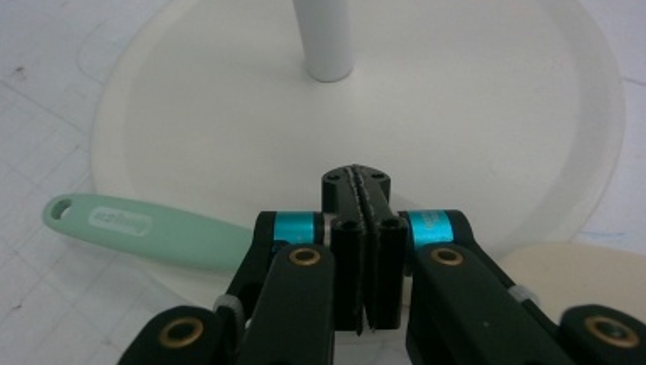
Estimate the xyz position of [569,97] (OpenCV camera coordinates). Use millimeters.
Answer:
(88, -31, 133)

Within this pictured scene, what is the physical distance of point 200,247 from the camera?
0.377 ft

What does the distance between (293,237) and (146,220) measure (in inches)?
2.50

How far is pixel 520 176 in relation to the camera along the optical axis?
4.77 inches

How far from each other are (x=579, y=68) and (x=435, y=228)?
0.106m

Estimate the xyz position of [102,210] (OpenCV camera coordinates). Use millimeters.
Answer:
(-75, 9, 122)

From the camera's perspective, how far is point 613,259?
9.4cm

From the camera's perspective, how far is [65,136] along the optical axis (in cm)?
17.0

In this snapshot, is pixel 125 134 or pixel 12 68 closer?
pixel 125 134

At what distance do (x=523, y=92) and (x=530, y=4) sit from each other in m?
0.050

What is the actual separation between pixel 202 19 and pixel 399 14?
98mm

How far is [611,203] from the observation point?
12.4 cm

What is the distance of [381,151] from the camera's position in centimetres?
13.3

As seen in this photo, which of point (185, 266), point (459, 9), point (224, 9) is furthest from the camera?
point (224, 9)

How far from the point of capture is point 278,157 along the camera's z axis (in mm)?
137

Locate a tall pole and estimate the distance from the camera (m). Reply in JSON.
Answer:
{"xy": [320, 27], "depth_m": 0.131}

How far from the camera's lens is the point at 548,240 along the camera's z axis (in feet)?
0.323

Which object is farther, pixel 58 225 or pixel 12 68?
pixel 12 68

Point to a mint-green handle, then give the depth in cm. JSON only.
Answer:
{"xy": [146, 228], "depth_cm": 11.8}
